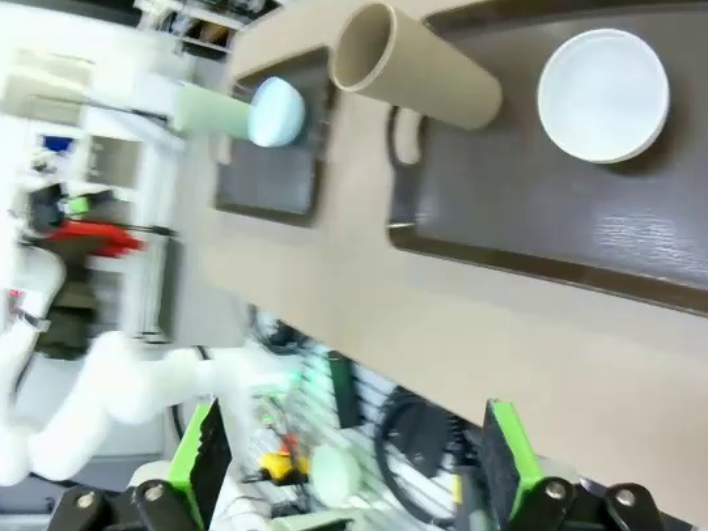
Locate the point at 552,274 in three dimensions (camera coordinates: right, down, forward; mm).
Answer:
(172, 7, 388)

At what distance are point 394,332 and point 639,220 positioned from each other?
31.5 centimetres

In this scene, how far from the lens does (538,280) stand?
421 mm

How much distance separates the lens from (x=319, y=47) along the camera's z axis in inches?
27.41

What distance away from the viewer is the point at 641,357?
334mm

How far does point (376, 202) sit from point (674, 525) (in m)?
0.538

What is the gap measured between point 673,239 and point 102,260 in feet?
14.550

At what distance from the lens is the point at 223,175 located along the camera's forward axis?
1.000 m

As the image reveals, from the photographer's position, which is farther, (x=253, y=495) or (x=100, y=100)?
(x=100, y=100)

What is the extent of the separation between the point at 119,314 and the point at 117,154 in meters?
1.490

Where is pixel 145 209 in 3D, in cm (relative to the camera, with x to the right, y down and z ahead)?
(-191.8, -52.2, 408.9)

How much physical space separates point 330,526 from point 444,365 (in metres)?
0.381

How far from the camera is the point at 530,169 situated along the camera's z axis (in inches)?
16.95

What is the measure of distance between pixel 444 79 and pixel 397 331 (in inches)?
11.67

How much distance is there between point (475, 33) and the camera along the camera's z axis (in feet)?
1.602

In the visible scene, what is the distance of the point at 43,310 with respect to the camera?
2.673 ft

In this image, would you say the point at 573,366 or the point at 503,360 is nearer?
the point at 573,366

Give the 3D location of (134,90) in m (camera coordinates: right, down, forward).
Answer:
(-2.008, -1.618, 3.848)

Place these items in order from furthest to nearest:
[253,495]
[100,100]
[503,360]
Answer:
[100,100] > [253,495] > [503,360]

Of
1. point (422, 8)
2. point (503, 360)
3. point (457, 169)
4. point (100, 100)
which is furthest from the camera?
point (100, 100)

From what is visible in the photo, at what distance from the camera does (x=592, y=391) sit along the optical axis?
14.41 inches

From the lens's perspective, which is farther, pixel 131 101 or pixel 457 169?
pixel 131 101

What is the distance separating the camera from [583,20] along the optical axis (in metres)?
0.383
